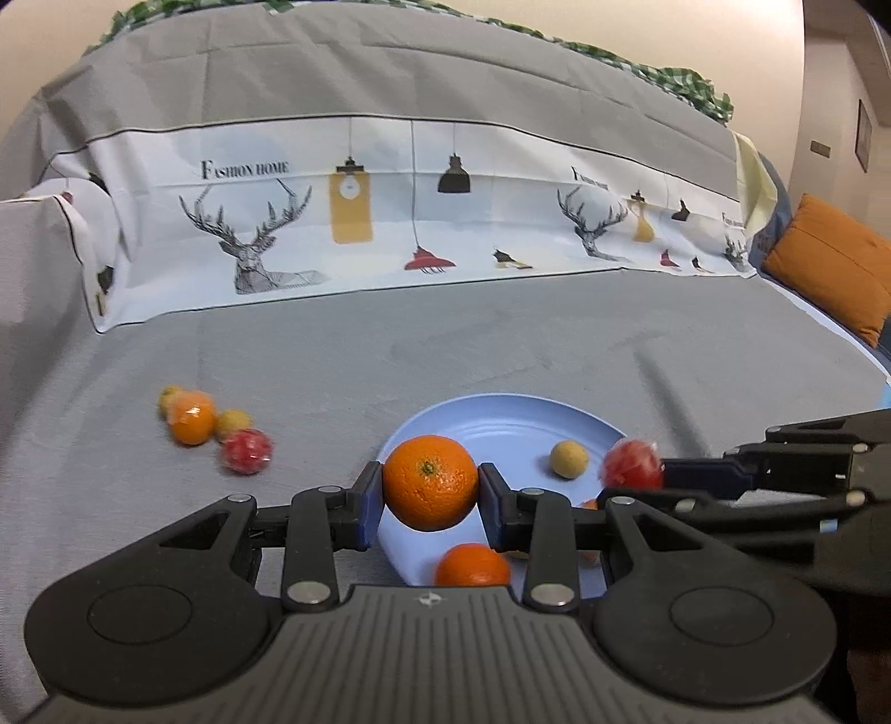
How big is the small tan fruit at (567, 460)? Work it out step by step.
True size ≈ 2.6 cm
Edges: (560, 476), (577, 442)
Size in the image = sqrt((577 - 560)^2 + (476 - 442)^2) = 38 px
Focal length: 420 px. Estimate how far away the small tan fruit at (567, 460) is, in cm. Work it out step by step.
Distance = focal length * true size / size in the image = 420 * 2.6 / 38 = 28.7 cm
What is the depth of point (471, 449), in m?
0.29
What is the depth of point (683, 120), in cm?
77.1
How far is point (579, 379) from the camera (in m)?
0.40
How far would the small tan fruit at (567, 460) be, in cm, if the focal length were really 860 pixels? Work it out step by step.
Distance = focal length * true size / size in the image = 860 * 2.6 / 38 = 58.8 cm
